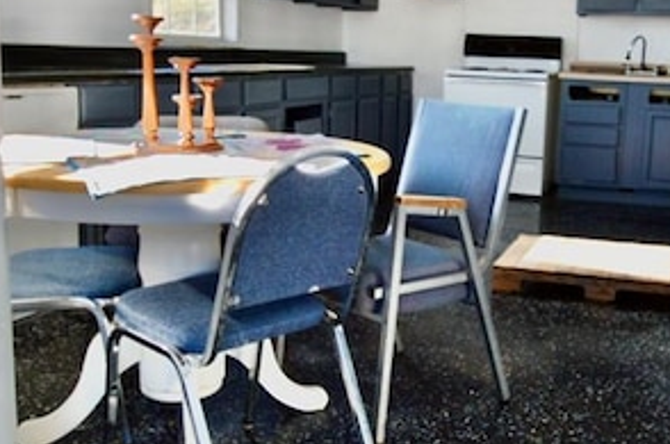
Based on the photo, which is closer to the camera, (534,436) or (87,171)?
(87,171)

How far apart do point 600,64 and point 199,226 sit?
183 inches

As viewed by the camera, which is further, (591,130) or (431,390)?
(591,130)

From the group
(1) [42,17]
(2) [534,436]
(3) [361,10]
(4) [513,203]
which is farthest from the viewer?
(3) [361,10]

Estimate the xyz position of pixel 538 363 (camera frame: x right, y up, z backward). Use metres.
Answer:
(0.68, -0.47, -2.70)

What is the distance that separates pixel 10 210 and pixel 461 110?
4.17 ft

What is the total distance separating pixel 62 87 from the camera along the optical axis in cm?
304

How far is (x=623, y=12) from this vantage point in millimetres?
5840

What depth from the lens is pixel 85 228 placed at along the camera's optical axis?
3.40 meters

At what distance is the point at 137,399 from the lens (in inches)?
97.0

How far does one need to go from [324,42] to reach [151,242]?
447 centimetres

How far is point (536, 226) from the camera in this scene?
481 centimetres

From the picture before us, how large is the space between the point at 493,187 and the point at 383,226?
7.39ft

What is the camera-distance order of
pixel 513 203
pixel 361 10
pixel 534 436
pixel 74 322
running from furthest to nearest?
pixel 361 10
pixel 513 203
pixel 74 322
pixel 534 436

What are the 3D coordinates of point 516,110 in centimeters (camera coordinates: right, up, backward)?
(53, 33, -236)

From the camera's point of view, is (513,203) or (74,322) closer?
(74,322)

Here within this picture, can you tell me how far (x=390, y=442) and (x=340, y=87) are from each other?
3.32 metres

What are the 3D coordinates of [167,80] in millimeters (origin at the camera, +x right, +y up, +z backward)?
(-699, 606, -3645)

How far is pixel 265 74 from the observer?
433cm

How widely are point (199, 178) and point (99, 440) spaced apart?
0.86 metres

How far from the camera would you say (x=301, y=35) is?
6.09 m

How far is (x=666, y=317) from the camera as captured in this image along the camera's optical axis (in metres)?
3.10

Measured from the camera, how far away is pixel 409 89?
6384 millimetres
